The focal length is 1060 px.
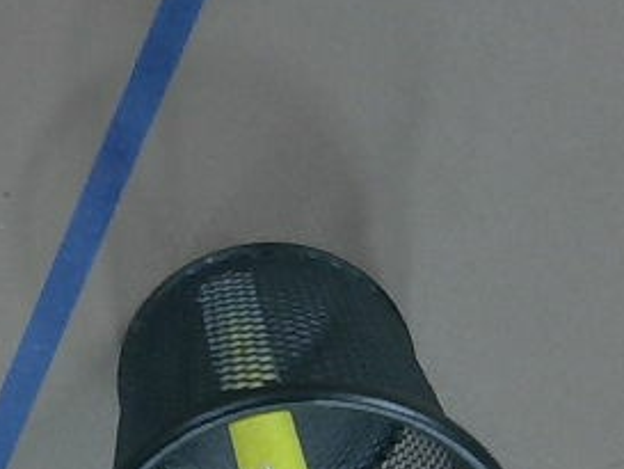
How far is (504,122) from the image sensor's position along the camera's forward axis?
282 millimetres

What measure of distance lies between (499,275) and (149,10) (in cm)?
11.7

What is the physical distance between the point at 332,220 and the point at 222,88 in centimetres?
4.6

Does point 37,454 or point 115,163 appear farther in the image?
point 37,454

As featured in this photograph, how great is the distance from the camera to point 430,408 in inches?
8.09

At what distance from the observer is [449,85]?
0.911ft

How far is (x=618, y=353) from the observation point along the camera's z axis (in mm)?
306

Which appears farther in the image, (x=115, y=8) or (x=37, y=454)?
(x=37, y=454)

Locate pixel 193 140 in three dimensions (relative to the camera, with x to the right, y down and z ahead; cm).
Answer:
(-3.1, -2.4, 27.3)

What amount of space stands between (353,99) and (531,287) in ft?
0.235

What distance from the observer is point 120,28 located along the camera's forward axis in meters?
0.262

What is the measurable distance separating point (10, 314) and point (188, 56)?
0.085 metres

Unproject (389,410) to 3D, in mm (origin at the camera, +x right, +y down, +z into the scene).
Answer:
(14, 32, 200)

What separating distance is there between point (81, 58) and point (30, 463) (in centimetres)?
11.6

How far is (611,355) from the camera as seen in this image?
30.6cm

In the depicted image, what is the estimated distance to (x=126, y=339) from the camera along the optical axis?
0.284 meters

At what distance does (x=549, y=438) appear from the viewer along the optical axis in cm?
31.2

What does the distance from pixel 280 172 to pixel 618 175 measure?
8.8 centimetres

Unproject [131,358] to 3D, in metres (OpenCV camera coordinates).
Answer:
(-0.047, 0.032, 0.274)

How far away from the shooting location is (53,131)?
26.8cm
